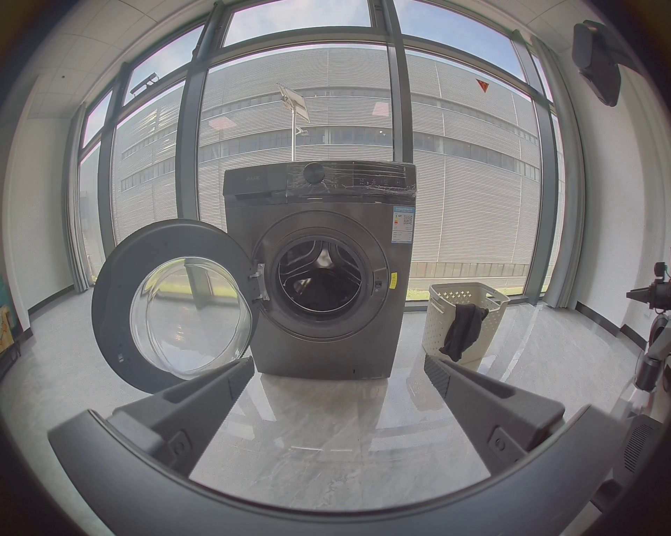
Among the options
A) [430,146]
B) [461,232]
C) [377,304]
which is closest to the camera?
[377,304]

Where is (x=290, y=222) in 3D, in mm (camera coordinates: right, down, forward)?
(-131, -135, 524)

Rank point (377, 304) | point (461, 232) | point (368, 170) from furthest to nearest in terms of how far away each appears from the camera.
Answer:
point (461, 232)
point (377, 304)
point (368, 170)

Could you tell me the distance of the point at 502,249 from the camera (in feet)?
3.80

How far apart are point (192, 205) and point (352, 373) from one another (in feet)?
4.89

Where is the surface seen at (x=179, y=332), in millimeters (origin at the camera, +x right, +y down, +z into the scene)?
(-378, 158, 345)

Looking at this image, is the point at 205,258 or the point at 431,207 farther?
the point at 431,207

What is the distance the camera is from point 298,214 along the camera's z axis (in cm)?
51.4

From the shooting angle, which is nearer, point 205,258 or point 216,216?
point 205,258

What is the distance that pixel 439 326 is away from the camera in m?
0.73

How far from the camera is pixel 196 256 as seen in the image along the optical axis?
369mm

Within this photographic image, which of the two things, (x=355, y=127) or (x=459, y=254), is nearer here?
(x=355, y=127)

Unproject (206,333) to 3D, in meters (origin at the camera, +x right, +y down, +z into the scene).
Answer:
(-0.342, 0.175, 0.409)

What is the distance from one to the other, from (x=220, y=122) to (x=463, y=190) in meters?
1.80

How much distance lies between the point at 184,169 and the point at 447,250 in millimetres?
1967

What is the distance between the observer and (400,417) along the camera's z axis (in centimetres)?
53.4

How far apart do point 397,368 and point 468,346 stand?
0.34m

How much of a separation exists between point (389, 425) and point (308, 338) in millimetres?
443

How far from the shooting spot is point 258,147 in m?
1.03

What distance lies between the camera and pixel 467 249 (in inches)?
46.03

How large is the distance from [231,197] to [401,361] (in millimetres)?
1000

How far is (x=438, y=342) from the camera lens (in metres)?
0.74

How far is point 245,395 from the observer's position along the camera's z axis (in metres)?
0.62
